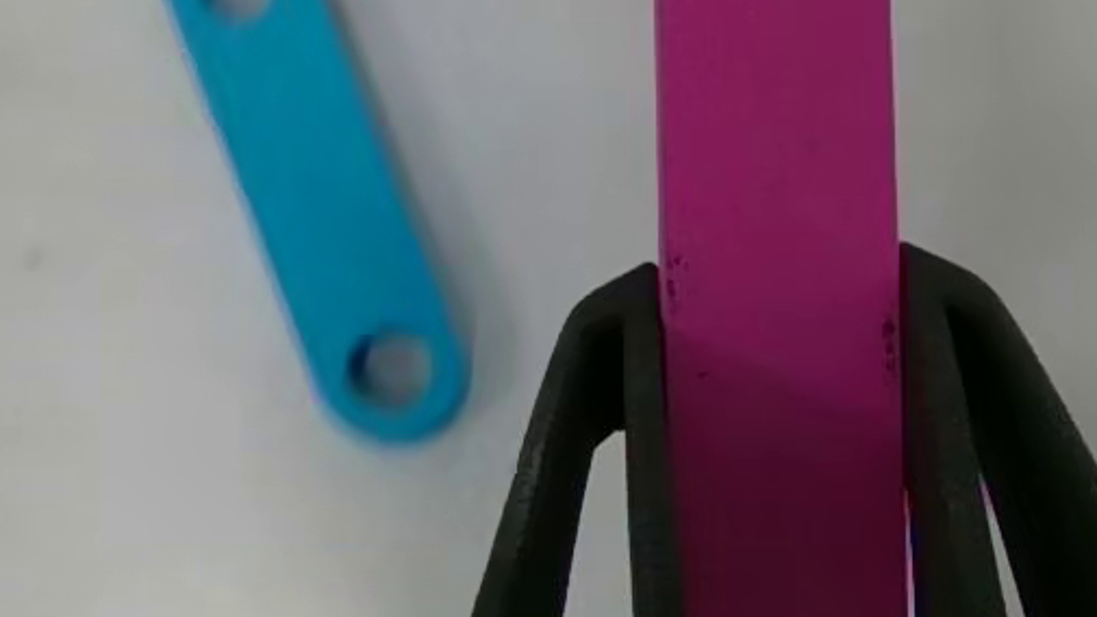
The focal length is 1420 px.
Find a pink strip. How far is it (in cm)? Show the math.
Pixel: (776, 87)
Edge pixels: (665, 283), (898, 276)
Span in the image = √((898 − 665)² + (283 − 276)²) = 233 px
Physical span ≈ 2.1 cm
Depth = focal length × physical span ÷ span in the image = 1420 × 2.1 ÷ 233 = 12.8 cm
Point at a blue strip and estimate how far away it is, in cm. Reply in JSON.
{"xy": [274, 61], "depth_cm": 16.7}
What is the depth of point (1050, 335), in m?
0.170
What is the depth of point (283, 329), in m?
0.171
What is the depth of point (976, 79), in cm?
17.3
